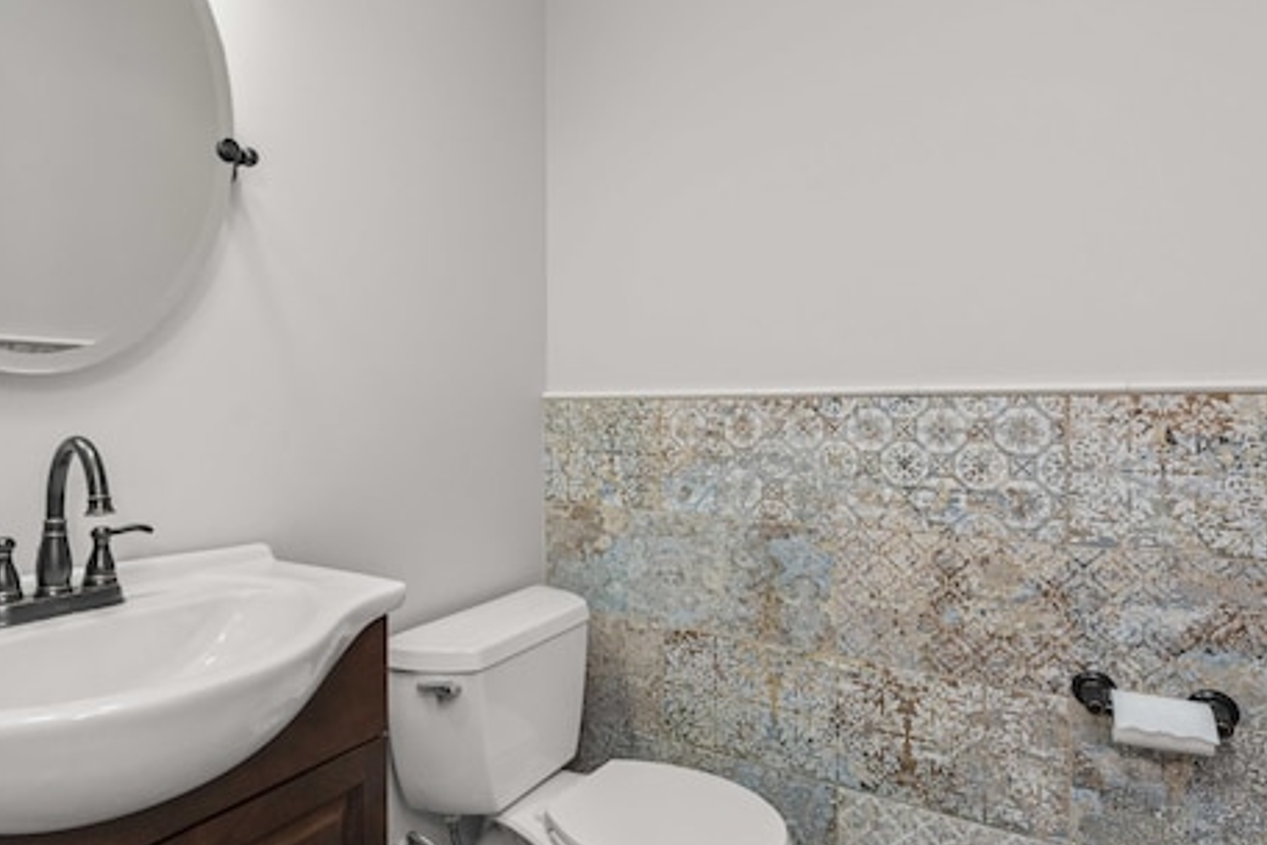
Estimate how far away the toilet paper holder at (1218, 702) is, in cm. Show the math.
Endpoints: (1070, 685), (1241, 719)
Physical span ~ 29.0 cm
Apparent span = sqrt((1241 - 1070)**2 + (719 - 685)**2) = 174 px
Focal length ~ 750 px
Depth = focal length * physical span / apparent span = 750 * 29.0 / 174 = 125.0 cm
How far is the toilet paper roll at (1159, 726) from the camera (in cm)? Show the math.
Endpoints: (1111, 718), (1219, 734)
Physical span ~ 17.0 cm
Apparent span = sqrt((1219 - 1111)**2 + (734 - 718)**2) = 109 px
Depth = focal length * physical span / apparent span = 750 * 17.0 / 109 = 117.0 cm
